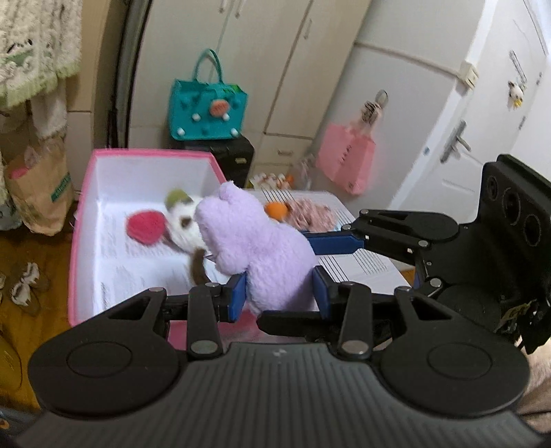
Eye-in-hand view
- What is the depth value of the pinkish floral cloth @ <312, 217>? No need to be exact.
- 19 in.
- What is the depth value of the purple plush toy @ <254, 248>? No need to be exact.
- 6 in.
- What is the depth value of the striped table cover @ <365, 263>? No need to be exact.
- 20 in.
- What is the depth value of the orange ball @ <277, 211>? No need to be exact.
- 19 in.
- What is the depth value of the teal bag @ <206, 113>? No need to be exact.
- 35 in.
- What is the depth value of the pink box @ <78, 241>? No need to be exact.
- 8 in.
